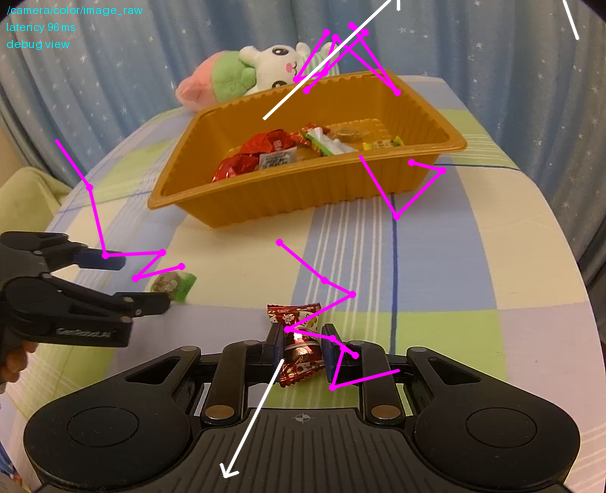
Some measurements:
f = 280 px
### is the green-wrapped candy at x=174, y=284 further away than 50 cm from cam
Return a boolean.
False

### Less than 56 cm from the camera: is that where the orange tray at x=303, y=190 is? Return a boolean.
True

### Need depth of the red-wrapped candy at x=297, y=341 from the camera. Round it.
~14 cm.

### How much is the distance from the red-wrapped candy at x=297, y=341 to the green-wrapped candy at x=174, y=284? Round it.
~13 cm.

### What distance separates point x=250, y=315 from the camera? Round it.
~20 cm.

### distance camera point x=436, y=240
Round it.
~21 cm.

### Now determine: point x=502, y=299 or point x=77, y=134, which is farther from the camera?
Point x=77, y=134.

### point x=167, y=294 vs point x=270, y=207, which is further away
Point x=270, y=207.

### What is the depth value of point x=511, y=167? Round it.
~25 cm.

